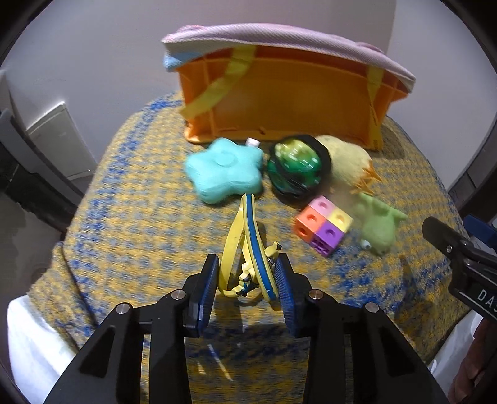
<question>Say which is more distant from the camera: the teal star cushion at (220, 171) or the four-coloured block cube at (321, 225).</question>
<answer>teal star cushion</answer>
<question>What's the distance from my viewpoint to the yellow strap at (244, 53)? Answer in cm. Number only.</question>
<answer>12.9</answer>
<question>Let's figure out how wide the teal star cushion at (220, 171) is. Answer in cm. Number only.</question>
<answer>7.5</answer>
